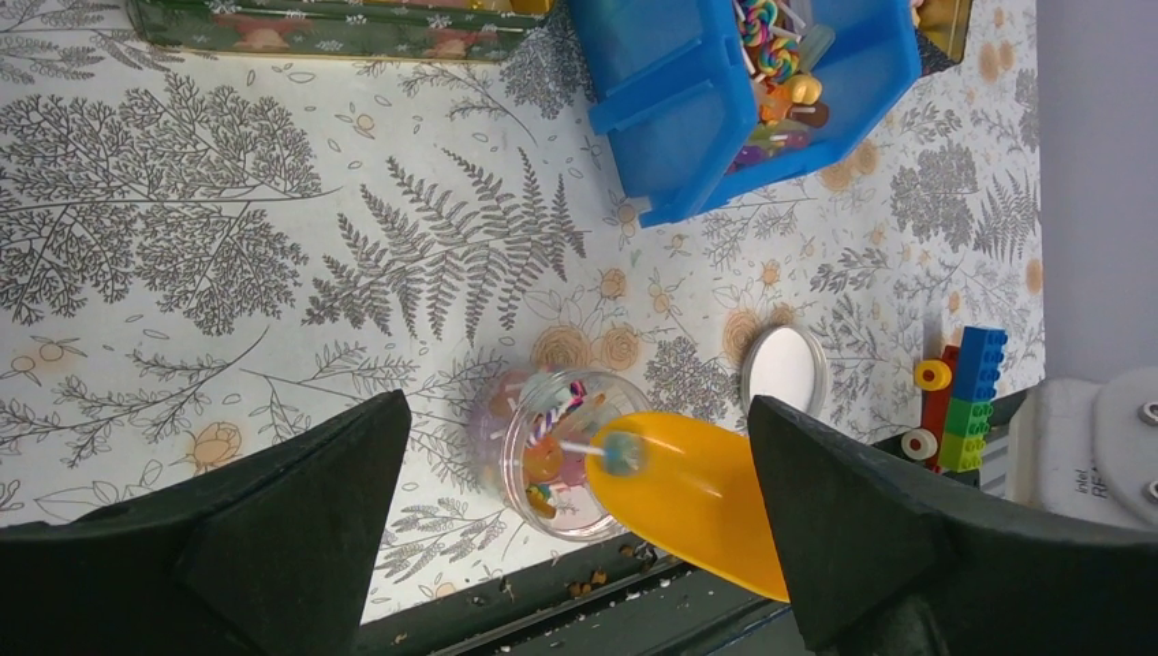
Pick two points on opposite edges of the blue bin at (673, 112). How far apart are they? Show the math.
Actual size ≈ 18.4 cm
Edges: (589, 117), (918, 59)
Size in pixels = √((918 - 589)² + (117 - 59)²) = 334 px
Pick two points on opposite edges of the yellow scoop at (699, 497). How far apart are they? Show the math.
Actual size ≈ 5.7 cm
Edges: (674, 553), (730, 432)
Size in pixels = √((730 - 674)² + (553 - 432)²) = 133 px
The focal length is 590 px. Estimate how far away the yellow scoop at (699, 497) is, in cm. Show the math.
Distance from the camera = focal length × actual size / size in pixels = 590 × 5.7 / 133 = 25.3 cm
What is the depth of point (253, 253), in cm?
25.7
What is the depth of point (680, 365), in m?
0.39
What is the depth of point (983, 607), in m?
0.06
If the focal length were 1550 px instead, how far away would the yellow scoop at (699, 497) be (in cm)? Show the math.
Distance from the camera = focal length × actual size / size in pixels = 1550 × 5.7 / 133 = 66.4 cm
